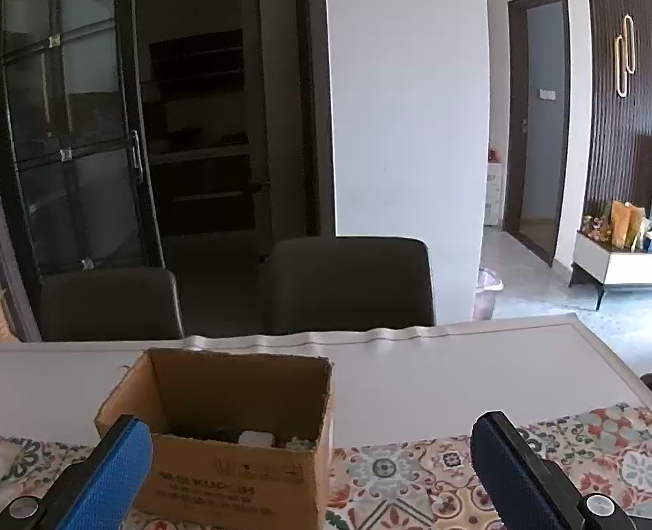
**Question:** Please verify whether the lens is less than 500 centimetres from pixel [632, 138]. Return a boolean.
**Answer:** true

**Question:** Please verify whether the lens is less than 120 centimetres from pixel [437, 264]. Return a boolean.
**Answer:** false

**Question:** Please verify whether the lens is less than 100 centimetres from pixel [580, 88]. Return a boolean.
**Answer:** false

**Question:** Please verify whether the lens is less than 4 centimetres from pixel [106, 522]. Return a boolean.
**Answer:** false

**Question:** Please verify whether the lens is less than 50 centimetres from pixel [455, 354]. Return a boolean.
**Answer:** false

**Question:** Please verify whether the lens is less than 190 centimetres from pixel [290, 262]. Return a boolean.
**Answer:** true

